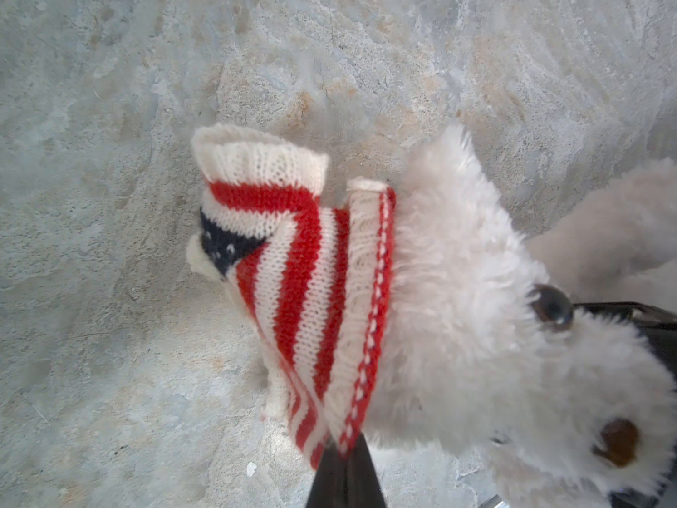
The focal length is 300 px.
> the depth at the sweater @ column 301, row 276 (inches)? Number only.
3.6
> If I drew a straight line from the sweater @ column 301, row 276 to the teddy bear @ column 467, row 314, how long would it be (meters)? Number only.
0.049
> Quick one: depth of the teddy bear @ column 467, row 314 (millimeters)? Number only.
86
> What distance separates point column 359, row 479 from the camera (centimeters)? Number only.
6.8
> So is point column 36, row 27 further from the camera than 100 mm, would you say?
yes
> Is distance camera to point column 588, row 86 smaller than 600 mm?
yes
